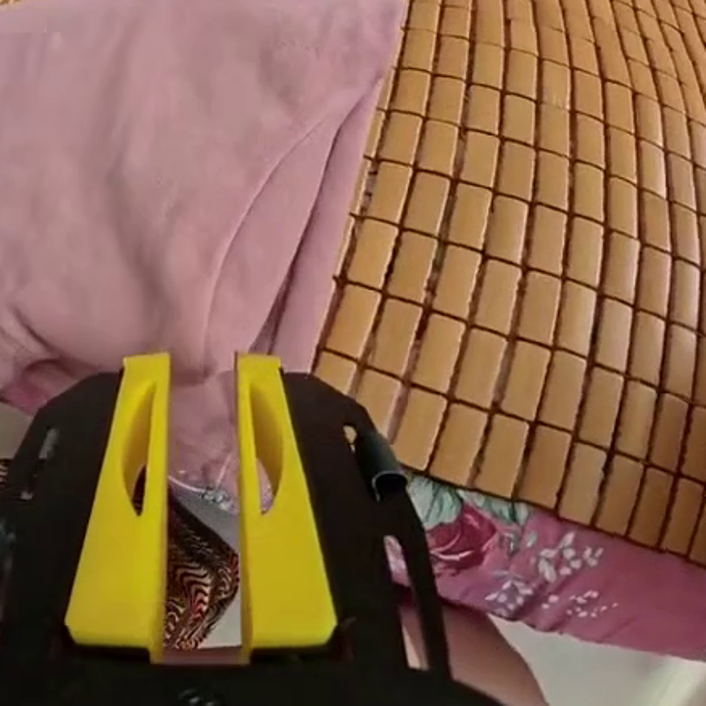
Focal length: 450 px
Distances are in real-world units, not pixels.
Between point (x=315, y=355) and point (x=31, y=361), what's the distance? 19.7 centimetres
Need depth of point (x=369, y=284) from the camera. 26.3 centimetres
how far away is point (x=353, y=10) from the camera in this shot 23.7 centimetres
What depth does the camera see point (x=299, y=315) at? 24.3 centimetres
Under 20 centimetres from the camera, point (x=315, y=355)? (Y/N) N
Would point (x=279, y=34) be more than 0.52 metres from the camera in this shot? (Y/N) N
